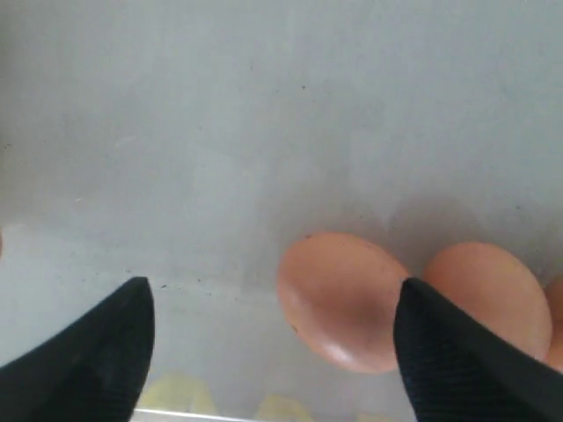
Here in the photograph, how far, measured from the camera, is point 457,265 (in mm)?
146

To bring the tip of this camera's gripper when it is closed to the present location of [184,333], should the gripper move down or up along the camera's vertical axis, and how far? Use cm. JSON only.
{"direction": "down", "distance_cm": 2.7}

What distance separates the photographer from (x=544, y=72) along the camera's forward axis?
0.152 metres

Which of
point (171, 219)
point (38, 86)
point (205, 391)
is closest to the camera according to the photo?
point (38, 86)

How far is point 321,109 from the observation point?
0.495 feet

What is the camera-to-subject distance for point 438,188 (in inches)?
6.56

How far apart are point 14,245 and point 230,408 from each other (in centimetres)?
11.5

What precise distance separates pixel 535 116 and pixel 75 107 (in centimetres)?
16.0

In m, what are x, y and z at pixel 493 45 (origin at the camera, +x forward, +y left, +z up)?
(0.147, -0.072, 0.050)

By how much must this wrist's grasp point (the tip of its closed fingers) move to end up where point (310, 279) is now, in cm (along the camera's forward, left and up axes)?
(1.8, -1.0, 0.4)

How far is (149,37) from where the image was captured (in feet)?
0.450

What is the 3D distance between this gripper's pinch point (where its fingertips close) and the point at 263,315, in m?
0.066

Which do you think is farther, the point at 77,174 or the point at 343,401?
the point at 343,401

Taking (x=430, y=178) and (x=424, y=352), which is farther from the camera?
(x=430, y=178)

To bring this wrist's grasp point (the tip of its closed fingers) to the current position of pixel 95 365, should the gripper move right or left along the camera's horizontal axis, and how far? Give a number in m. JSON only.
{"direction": "left", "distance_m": 0.035}

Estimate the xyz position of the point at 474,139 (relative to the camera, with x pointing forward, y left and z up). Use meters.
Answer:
(0.160, -0.071, 0.020)

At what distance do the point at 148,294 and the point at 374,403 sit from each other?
14.4 cm

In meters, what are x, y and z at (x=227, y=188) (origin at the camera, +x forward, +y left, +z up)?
(0.159, 0.019, 0.002)

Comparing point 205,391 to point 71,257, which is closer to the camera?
point 71,257

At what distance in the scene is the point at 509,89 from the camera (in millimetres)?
154

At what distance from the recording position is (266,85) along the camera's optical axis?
0.146 metres

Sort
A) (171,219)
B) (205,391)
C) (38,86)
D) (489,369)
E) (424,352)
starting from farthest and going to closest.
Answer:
(205,391), (171,219), (38,86), (424,352), (489,369)

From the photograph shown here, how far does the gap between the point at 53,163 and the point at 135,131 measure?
0.030m

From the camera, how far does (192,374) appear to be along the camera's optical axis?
190mm

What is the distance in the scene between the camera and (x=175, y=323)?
0.179 metres

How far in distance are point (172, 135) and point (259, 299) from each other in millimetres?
76

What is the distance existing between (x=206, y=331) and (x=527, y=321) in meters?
0.119
